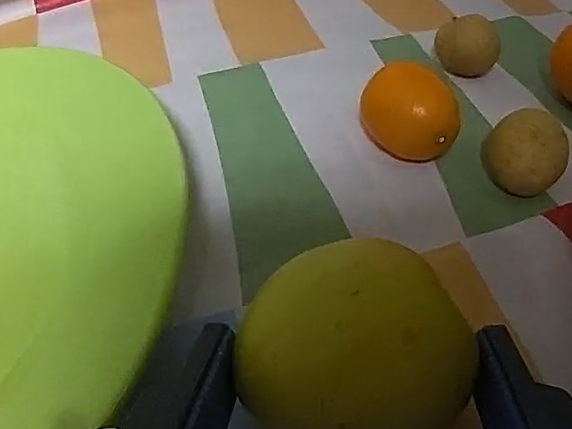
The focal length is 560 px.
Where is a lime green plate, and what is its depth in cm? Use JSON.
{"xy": [1, 309], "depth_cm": 13.9}
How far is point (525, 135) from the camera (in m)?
0.171
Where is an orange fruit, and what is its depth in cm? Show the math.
Pixel: (407, 106)
Edge pixels: (360, 111), (459, 111)
Size in the image = 459 - 360 = 99 px
Real size: about 3.3 cm
Depth = focal length * real size / size in the image = 560 * 3.3 / 99 = 18.7 cm
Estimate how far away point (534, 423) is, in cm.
8.1
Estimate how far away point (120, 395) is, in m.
0.112
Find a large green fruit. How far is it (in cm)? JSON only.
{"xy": [352, 346], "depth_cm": 9.3}
